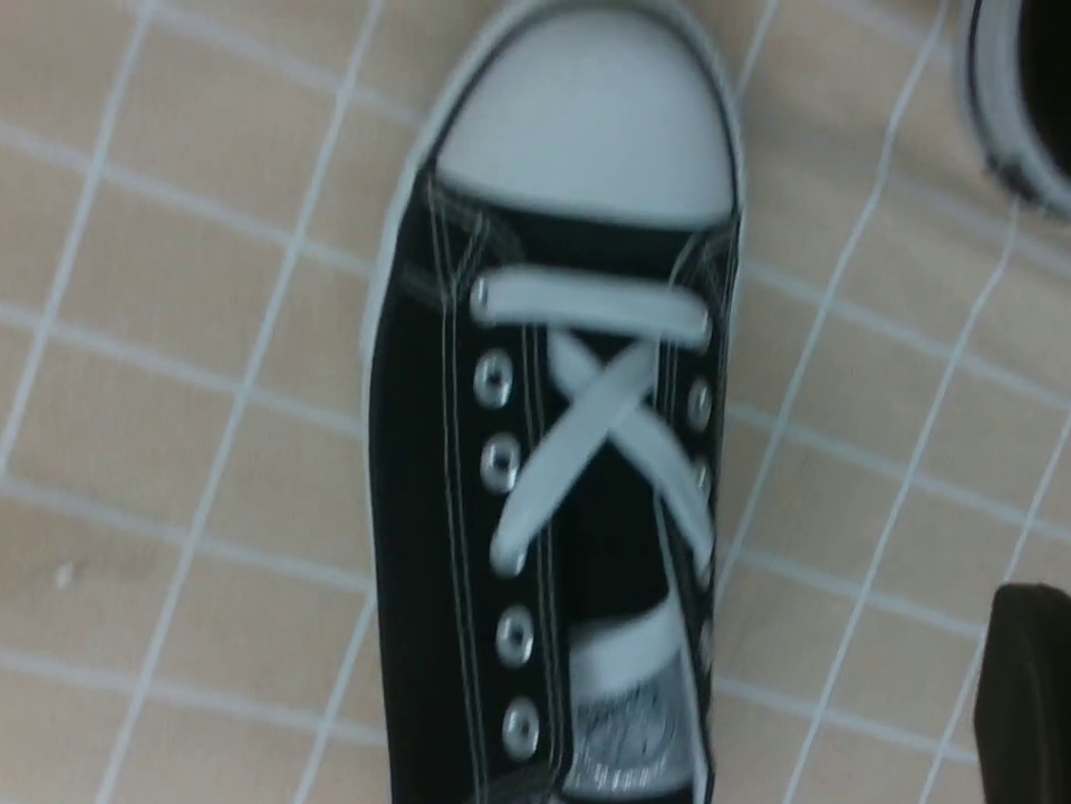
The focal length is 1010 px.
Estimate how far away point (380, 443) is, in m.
0.243
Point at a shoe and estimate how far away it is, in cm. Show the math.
Position in the image: (549, 316)
Endpoints: (366, 392), (722, 411)
Apparent span = √((722 − 366)² + (411 − 392)²) = 357 px
Actual span ≈ 8.6 cm
Depth = focal length × actual span / apparent span = 1010 × 8.6 / 357 = 24.3 cm
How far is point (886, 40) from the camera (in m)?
0.297
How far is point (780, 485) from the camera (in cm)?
30.9
